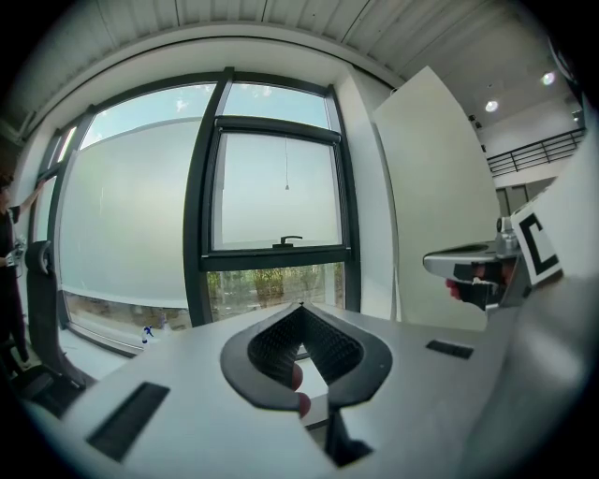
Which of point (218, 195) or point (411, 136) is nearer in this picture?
point (411, 136)

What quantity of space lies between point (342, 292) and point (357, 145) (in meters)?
1.02

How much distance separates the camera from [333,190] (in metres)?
0.95

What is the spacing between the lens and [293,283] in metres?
0.86

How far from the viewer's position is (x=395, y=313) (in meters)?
0.56

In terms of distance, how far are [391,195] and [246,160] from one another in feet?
2.77

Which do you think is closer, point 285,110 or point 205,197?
point 205,197

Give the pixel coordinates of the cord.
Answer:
[286,173]

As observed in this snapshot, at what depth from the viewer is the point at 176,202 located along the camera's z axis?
0.63 meters

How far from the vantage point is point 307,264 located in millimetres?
784

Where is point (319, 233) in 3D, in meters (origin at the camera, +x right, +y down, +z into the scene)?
(0.124, -0.025, 0.893)

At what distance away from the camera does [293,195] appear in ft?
2.81

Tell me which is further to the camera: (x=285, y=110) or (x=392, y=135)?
(x=285, y=110)

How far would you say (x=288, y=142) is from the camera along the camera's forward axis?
87.3 centimetres

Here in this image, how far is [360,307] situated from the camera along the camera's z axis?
32.52 inches

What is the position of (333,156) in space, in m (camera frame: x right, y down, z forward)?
(0.242, -0.584, 0.927)

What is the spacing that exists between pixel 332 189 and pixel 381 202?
377 mm

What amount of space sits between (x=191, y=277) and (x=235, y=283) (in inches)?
9.78
